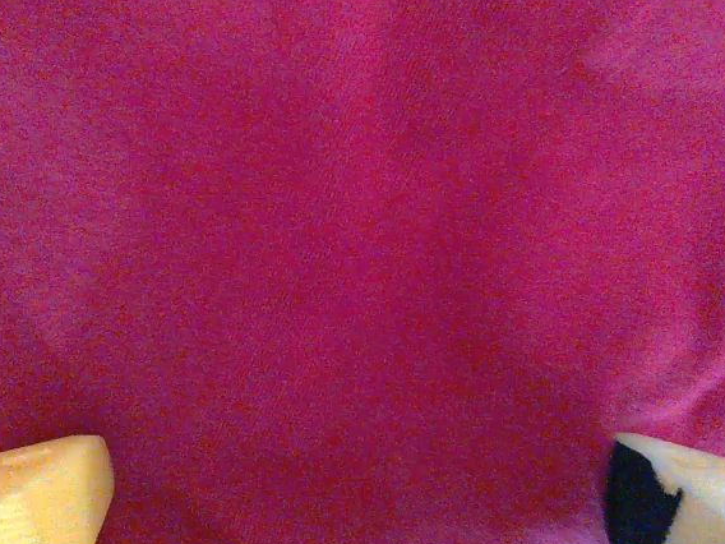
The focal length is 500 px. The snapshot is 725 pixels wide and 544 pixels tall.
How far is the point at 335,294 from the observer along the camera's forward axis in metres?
0.092

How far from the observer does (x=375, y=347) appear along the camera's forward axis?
9.3 cm

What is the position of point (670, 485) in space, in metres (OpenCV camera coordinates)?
(0.044, 0.031, 0.073)

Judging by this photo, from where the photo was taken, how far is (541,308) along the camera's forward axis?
9.4 cm

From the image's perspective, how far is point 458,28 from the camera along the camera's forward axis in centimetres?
8.9

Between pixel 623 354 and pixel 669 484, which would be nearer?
pixel 669 484

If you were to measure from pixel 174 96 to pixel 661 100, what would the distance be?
85 millimetres

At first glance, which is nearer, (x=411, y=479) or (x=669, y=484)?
(x=669, y=484)

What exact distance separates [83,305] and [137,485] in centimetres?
3.5

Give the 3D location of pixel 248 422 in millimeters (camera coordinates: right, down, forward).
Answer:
(-21, 28, 92)

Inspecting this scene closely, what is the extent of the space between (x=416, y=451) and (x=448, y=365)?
1.7 cm

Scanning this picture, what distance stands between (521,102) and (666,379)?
5.7cm

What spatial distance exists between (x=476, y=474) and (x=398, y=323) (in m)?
0.032

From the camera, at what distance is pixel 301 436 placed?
93mm

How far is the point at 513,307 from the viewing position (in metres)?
0.095

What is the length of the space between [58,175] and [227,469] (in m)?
0.062

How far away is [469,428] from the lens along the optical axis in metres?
0.094

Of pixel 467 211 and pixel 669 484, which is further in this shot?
pixel 467 211

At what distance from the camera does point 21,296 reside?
0.086 meters

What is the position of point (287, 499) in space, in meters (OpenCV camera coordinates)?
(-0.014, 0.043, 0.094)

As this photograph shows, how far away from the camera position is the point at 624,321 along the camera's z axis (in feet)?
0.306
